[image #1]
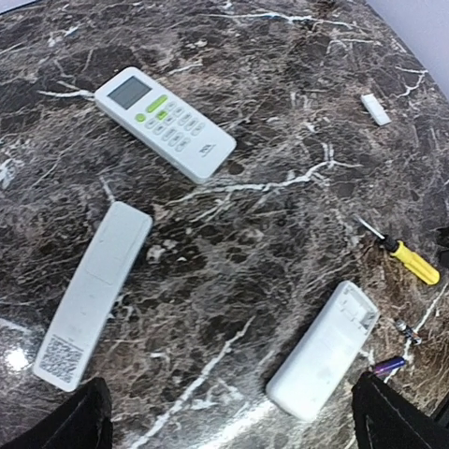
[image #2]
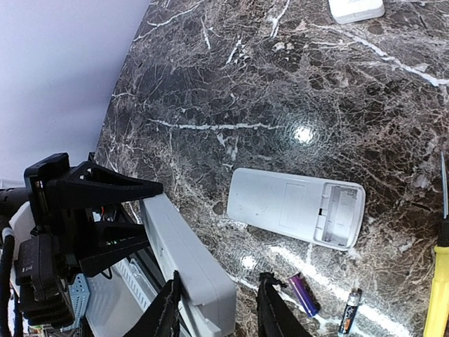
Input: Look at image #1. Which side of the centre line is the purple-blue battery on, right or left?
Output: right
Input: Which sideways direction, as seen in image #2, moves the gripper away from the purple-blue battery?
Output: left
